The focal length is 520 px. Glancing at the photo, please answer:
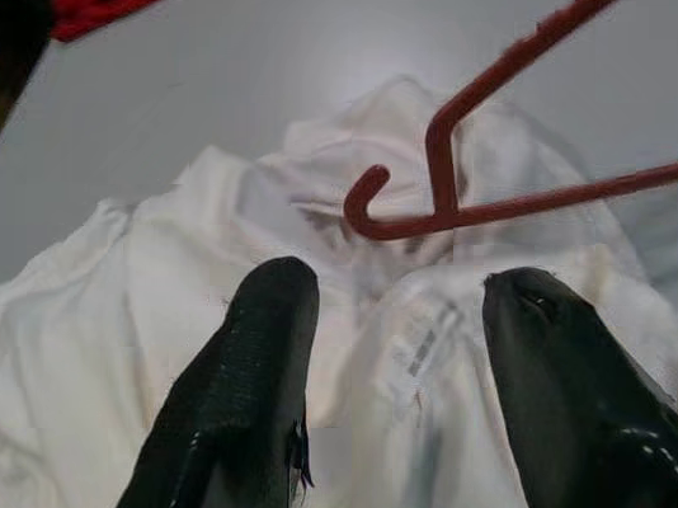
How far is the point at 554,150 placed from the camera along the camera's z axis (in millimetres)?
268

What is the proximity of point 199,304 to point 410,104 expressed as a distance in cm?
14.1

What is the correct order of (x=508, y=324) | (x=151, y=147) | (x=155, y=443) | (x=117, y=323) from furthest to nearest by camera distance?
1. (x=151, y=147)
2. (x=117, y=323)
3. (x=508, y=324)
4. (x=155, y=443)

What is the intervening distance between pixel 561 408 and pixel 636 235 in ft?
0.656

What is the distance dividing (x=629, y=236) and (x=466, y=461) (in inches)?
5.71

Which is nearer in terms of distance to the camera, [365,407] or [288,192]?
[365,407]

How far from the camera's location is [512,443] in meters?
0.087

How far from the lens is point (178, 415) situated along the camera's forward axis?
0.063 metres

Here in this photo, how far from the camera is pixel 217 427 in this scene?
2.36 inches

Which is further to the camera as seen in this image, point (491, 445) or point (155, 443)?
point (491, 445)

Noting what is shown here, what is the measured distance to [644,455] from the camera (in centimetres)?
5.9

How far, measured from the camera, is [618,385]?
64 millimetres

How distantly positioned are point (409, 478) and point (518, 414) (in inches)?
3.05

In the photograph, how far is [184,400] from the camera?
6.5cm

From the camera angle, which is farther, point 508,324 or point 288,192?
point 288,192

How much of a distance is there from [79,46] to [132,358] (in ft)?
1.743

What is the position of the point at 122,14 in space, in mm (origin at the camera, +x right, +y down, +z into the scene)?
(-243, -269, 578)

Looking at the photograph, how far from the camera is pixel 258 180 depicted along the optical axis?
217mm

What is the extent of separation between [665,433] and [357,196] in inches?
5.67

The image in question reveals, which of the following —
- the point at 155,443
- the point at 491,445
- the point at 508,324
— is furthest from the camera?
the point at 491,445

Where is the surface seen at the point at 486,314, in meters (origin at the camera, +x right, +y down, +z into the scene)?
(0.030, 0.012, 0.102)

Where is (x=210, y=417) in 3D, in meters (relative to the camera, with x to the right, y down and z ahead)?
(-0.015, 0.019, 0.061)

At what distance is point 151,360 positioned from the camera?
7.67 inches
